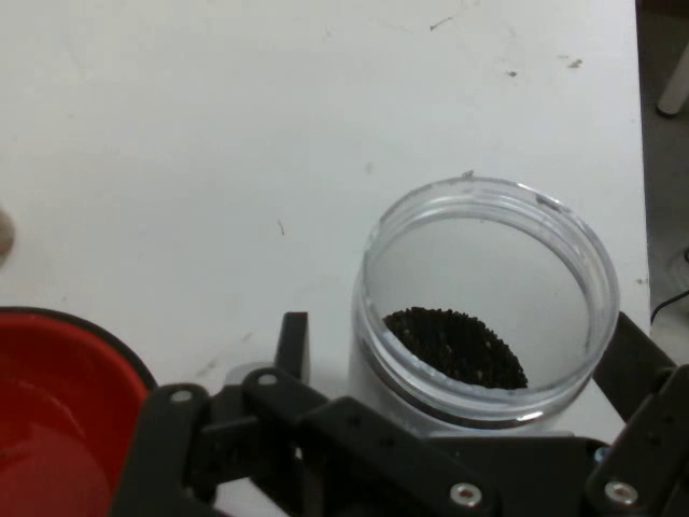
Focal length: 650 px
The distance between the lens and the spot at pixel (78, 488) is 29.3cm.
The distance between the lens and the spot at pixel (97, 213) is 38.2cm.
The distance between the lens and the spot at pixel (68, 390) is 29.1cm.
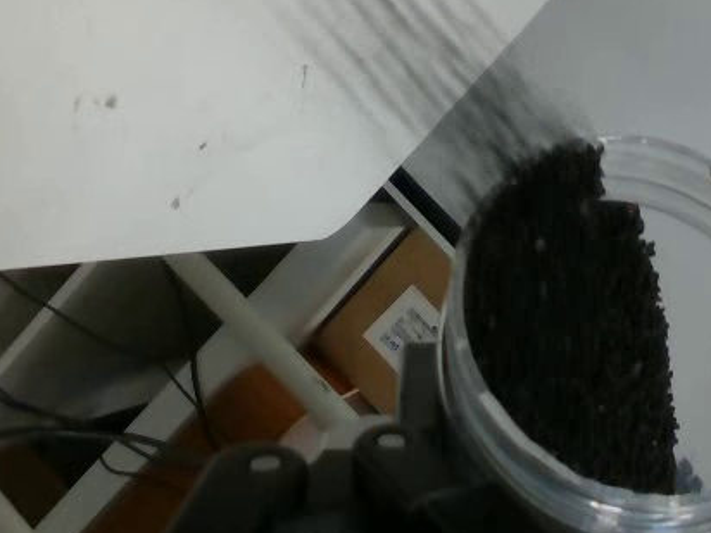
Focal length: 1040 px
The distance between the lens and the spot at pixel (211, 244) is 67.6cm.
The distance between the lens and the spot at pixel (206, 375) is 134.8cm.
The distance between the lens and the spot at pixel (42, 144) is 45.2cm.
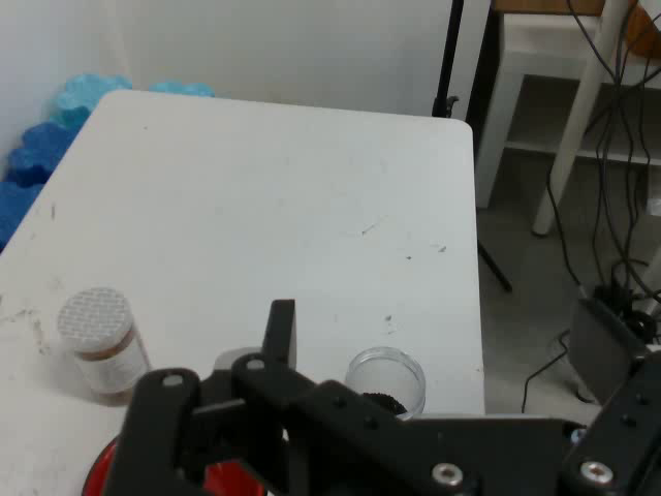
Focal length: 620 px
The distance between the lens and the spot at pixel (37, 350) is 68.9cm.
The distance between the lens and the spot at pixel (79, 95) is 114.4cm.
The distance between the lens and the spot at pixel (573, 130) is 133.0cm.
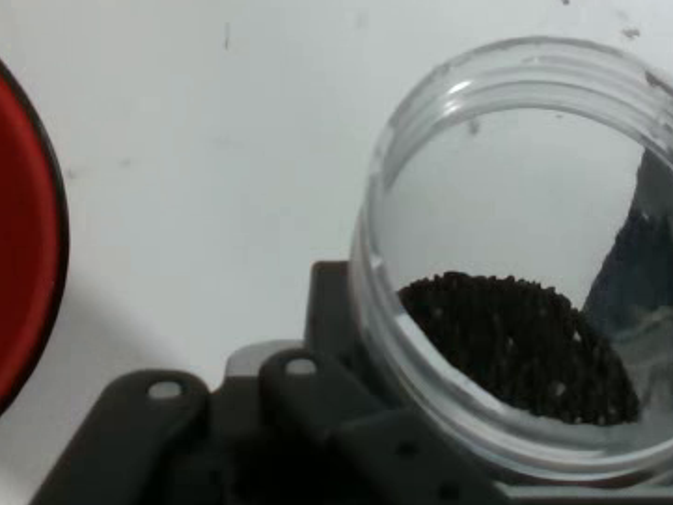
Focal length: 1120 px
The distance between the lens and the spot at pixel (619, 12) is 58.4cm.
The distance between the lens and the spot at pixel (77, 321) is 39.1cm.
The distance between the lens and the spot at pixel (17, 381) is 31.2cm.
